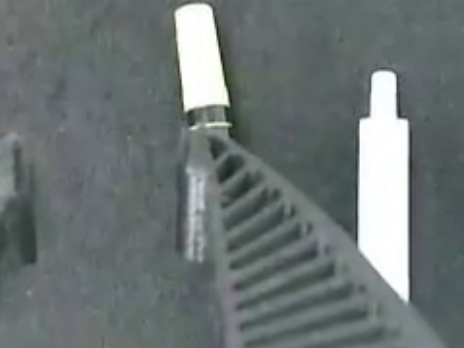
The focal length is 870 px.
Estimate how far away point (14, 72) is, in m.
0.212
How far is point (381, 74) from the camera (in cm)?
20.5
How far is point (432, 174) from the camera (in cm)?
20.3
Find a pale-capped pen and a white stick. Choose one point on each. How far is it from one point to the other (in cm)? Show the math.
Pale-capped pen: at (196, 64), depth: about 20.6 cm
White stick: at (385, 180), depth: about 19.4 cm
Offset in the image plane: about 4.8 cm
Depth offset = 20.6 - 19.4 = 1.2 cm
Total distance = sqrt(offset in the image plane^2 + depth offset^2) = sqrt(4.8^2 + 1.2^2) = 4.9 cm
